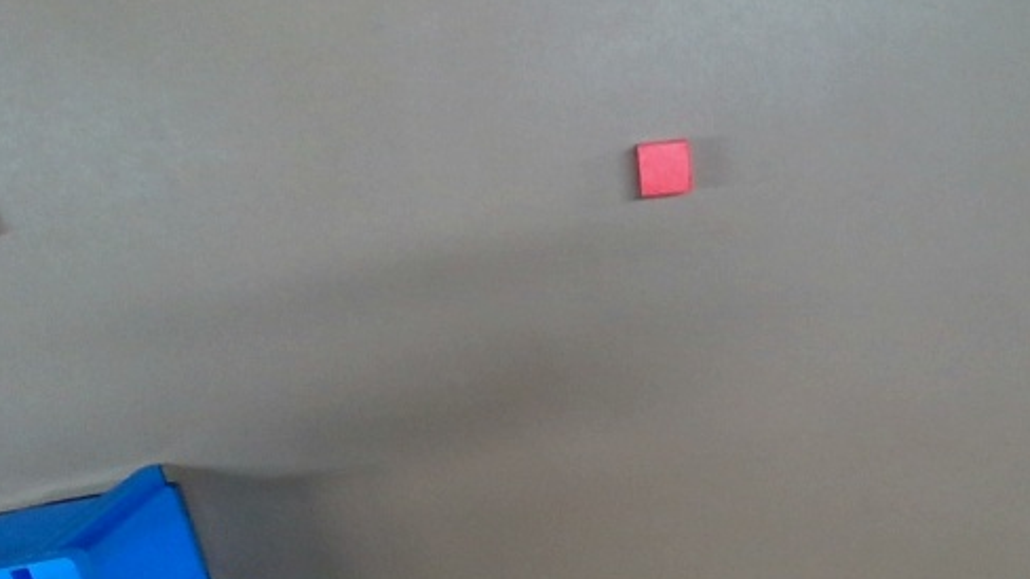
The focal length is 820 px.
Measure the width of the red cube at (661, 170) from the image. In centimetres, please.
4.0
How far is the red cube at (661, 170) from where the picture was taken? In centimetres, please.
56.1
